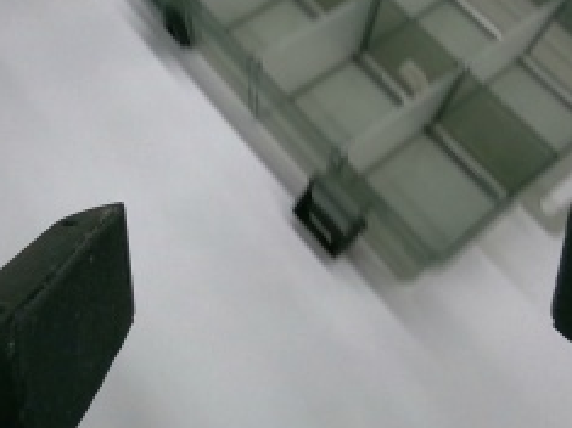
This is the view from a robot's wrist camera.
I want to know how far pixel (453, 322) is from the camera. Round it. Reply in plain English.
From the lens, pixel (453, 322) is about 20 centimetres away.

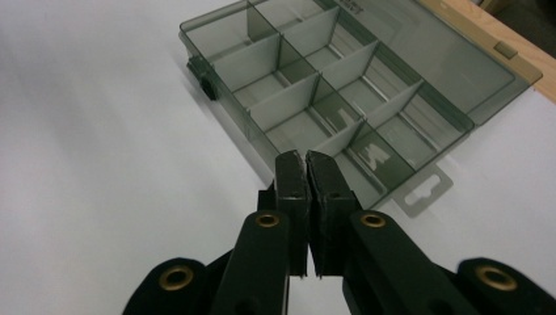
I want to know how far pixel (265, 122) is from the camera. Round it. Reply in plain English.
From the lens, pixel (265, 122) is about 22 centimetres away.

